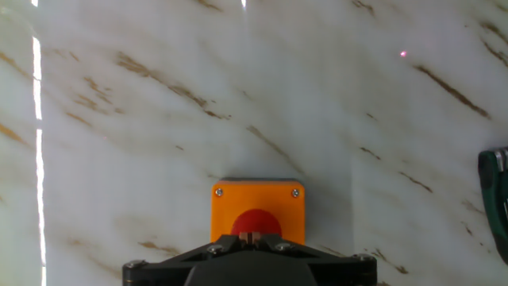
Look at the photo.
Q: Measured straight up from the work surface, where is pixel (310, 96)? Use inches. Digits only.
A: 0.0
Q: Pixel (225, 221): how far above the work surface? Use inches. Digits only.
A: 2.6
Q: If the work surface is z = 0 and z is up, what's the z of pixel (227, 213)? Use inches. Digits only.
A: 2.5
